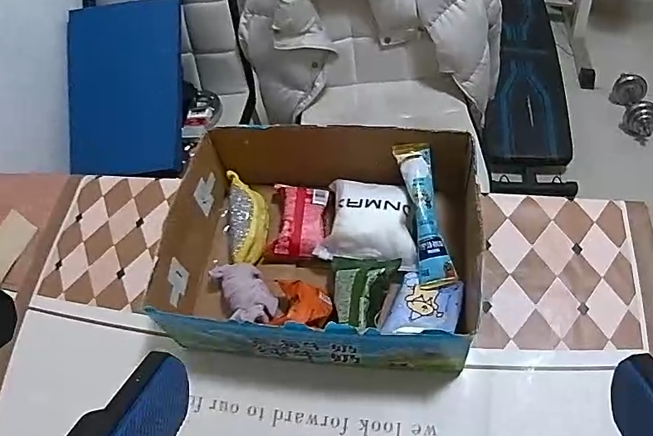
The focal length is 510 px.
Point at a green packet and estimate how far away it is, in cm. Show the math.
Location: (362, 285)
Edges: (333, 293), (386, 294)
Span in the image = √((386 − 333)² + (294 − 293)²) = 53 px
True span ≈ 5.6 cm
Depth = focal length × true span / span in the image = 510 × 5.6 / 53 = 53.9 cm
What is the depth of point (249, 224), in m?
0.587
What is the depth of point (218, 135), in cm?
59.5
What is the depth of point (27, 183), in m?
0.696
